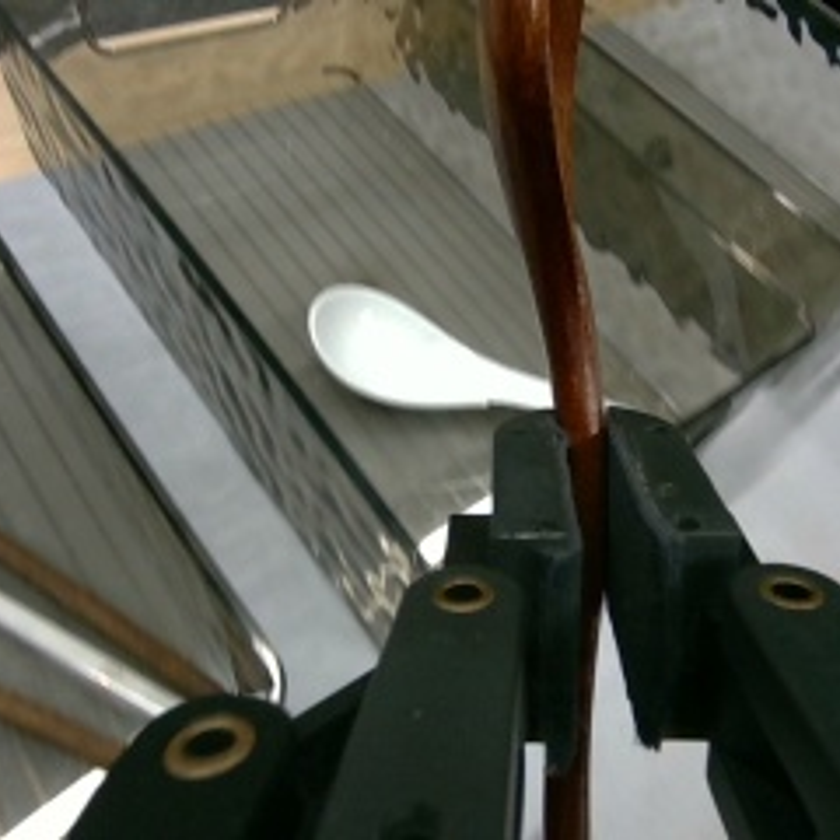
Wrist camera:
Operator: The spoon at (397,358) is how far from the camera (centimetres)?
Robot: 26.4 centimetres
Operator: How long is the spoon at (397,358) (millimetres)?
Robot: 69 millimetres
